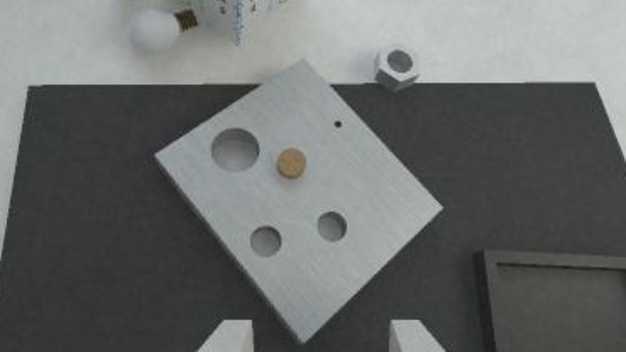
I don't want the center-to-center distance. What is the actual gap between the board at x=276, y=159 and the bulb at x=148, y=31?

55 millimetres

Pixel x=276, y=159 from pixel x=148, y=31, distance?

103 millimetres

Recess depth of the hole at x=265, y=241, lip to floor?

13 millimetres

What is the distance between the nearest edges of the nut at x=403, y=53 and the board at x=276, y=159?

36 millimetres

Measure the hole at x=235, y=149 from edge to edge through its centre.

25 millimetres

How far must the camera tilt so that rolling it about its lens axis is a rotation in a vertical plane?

69 degrees

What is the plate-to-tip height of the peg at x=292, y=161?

6 millimetres

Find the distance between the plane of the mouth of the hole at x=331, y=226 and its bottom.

12 millimetres

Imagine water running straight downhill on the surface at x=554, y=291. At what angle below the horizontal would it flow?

0 degrees

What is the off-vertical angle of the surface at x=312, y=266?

90 degrees

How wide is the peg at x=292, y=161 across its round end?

15 millimetres

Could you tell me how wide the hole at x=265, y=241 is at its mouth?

15 millimetres

